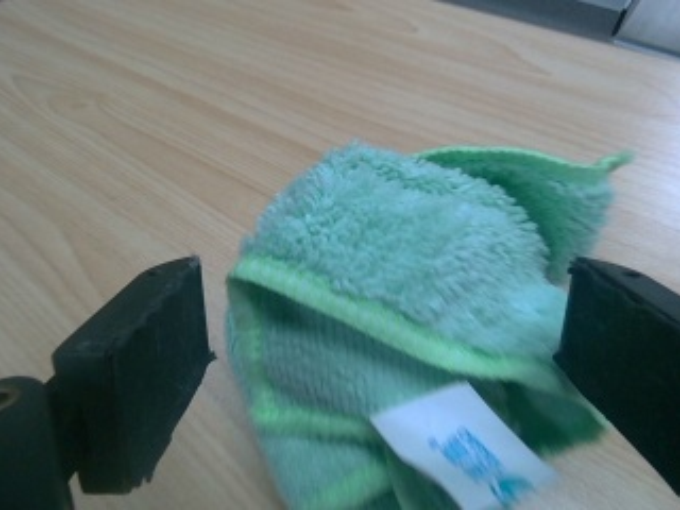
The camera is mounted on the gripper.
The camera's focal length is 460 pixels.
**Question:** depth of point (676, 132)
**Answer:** It's roughly 22.0 cm from the lens.

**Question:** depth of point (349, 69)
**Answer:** It's roughly 26.6 cm from the lens.

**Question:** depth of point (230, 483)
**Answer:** It's roughly 14.0 cm from the lens.

